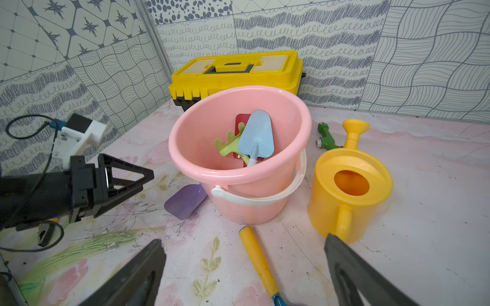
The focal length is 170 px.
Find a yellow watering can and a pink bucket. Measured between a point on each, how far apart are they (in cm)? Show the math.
Yellow watering can: at (353, 183), depth ≈ 25.2 cm
Pink bucket: at (249, 193), depth ≈ 22.3 cm
Offset across the image ≈ 15.4 cm
Depth offset = 25.2 − 22.3 = 2.9 cm
Total distance = √(offset across the image² + depth offset²) = √(15.4² + 2.9²) = 15.7 cm
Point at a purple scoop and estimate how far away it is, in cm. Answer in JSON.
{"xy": [189, 196], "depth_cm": 39.6}
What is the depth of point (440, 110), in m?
0.468
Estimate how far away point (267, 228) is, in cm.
32.7
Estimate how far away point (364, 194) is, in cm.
21.9
